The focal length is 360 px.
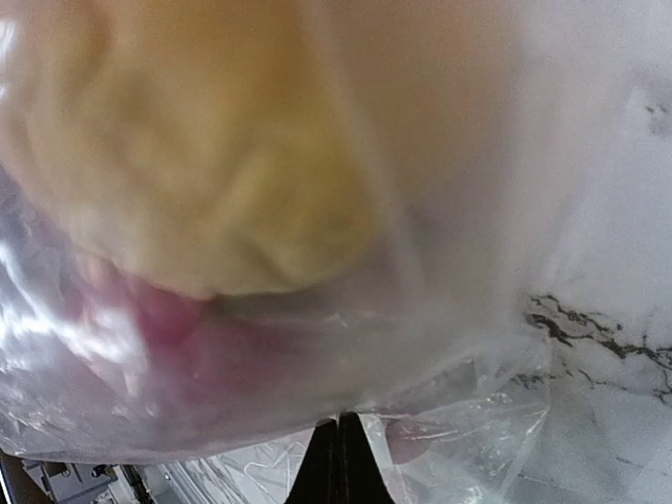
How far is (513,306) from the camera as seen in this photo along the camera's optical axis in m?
0.067

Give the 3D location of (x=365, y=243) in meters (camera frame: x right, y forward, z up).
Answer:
(0.009, 0.082, 0.001)

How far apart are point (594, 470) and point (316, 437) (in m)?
0.069

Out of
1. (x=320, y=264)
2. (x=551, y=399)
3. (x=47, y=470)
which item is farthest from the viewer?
(x=47, y=470)

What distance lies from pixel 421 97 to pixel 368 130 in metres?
0.014

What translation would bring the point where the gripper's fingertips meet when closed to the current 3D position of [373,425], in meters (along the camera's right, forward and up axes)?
(0.013, 0.006, -0.001)

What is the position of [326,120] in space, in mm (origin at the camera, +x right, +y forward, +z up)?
(0, 76, 28)

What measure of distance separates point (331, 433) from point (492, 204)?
6.5cm

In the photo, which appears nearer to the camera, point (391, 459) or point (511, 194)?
point (511, 194)

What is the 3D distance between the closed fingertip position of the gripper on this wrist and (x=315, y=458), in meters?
0.022

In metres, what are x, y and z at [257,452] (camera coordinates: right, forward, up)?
(-0.035, 0.162, -0.103)

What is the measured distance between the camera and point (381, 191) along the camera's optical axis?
0.253 feet

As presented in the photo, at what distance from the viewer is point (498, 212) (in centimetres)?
6.5

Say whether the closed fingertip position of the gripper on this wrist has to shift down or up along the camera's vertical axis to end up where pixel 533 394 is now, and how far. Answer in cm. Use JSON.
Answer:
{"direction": "up", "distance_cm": 2.0}

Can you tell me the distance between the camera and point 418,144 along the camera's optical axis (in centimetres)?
7.1

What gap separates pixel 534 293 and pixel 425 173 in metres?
0.033

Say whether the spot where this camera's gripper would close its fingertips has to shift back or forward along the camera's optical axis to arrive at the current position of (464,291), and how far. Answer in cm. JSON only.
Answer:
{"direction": "back", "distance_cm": 2.0}

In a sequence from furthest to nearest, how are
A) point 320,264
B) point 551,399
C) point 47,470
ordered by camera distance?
point 47,470 → point 320,264 → point 551,399

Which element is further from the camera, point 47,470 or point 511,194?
point 47,470

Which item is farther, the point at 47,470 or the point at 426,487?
the point at 47,470

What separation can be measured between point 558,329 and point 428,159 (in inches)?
1.73

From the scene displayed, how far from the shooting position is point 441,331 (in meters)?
0.078

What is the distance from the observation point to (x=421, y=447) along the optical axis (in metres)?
0.089

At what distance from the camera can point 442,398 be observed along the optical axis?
82mm

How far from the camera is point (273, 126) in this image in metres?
0.078

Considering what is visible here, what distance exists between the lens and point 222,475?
0.695ft
